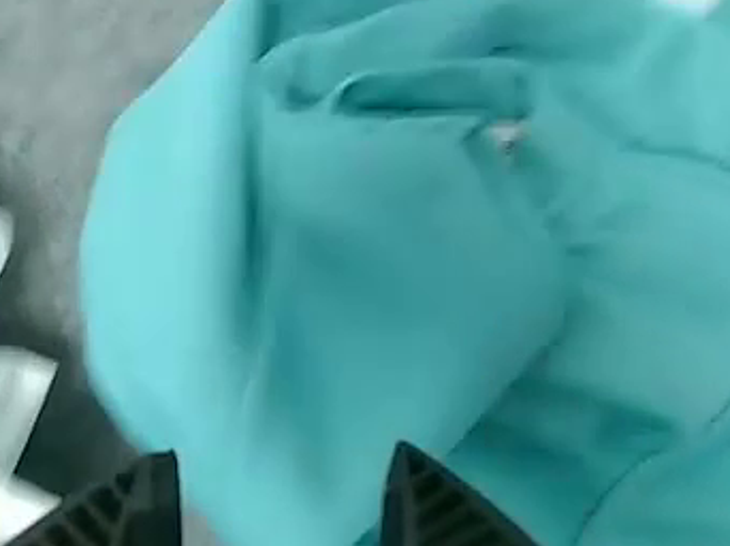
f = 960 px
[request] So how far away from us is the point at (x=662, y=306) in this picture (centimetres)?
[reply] Around 22.7 centimetres.
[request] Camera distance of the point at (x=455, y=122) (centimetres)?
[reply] Looks like 22.4 centimetres.
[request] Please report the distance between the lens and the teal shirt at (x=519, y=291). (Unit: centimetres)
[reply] The teal shirt at (x=519, y=291) sits about 21.7 centimetres away.
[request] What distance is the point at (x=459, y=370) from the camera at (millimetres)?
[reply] The depth is 213 millimetres.
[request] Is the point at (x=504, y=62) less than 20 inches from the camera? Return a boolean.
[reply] True
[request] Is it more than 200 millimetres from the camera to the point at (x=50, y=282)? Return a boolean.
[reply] True
